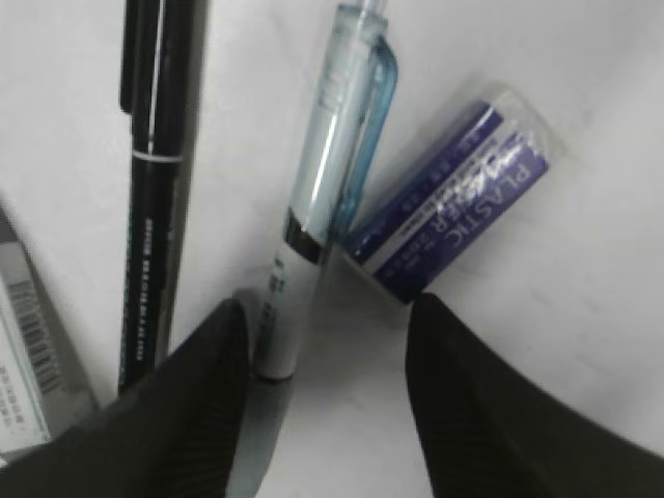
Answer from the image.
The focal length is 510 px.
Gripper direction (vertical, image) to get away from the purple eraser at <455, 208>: down.
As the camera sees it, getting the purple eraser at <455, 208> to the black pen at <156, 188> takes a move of 6.0 cm to the left, 0.4 cm up and 0.1 cm back.
